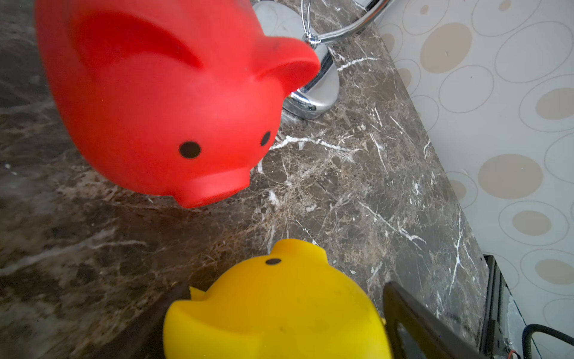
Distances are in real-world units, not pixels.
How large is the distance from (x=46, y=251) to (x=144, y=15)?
122mm

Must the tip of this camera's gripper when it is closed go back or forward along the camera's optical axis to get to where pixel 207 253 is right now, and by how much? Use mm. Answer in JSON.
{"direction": "forward", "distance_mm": 46}

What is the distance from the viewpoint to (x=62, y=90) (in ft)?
0.220

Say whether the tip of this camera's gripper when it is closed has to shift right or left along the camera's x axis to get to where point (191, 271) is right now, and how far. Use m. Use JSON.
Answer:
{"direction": "left", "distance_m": 0.061}

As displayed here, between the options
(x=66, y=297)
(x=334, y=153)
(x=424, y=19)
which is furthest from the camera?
(x=424, y=19)

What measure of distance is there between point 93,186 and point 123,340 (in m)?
0.093

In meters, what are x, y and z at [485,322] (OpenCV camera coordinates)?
(0.384, 0.256, 0.383)

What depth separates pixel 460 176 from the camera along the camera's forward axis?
1.807 ft

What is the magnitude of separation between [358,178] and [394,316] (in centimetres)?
21.1

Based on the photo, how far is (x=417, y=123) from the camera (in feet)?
1.658

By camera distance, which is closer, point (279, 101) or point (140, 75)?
point (140, 75)

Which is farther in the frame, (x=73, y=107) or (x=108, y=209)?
(x=108, y=209)

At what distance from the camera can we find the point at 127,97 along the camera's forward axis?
0.204ft

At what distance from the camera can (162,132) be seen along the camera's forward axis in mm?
68

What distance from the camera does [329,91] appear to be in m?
0.261

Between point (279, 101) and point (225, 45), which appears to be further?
point (279, 101)

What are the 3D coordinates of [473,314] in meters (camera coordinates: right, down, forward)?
(0.346, 0.231, 0.365)

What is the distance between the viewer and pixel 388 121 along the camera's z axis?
399 mm

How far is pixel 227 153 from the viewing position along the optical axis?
8.5 centimetres

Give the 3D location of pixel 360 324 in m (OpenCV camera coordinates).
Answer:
(0.026, 0.046, 0.068)

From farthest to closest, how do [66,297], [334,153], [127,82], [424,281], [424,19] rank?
1. [424,19]
2. [424,281]
3. [334,153]
4. [66,297]
5. [127,82]

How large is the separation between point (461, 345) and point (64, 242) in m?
0.174

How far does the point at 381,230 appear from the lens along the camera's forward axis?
0.894 ft

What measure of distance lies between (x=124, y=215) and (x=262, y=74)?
114 mm

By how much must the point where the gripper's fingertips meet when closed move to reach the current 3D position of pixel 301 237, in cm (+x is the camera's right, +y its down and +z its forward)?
(1.6, 0.2, 9.6)

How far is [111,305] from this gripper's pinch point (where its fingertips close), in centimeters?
9.4

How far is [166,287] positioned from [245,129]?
10.5 centimetres
